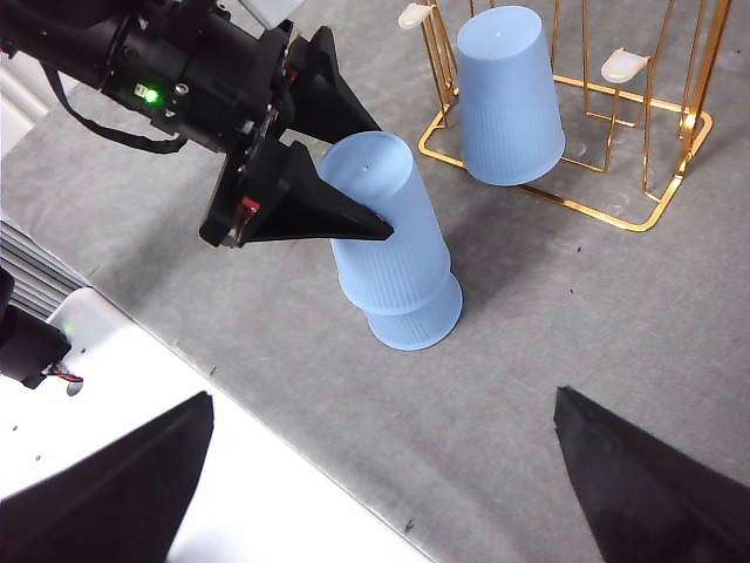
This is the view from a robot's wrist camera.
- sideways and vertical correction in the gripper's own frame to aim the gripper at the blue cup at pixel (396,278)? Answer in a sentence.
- It's 0.7 cm right and 5.1 cm down in the gripper's frame.
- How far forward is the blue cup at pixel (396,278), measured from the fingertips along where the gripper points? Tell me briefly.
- 21.4 cm along the approach axis.
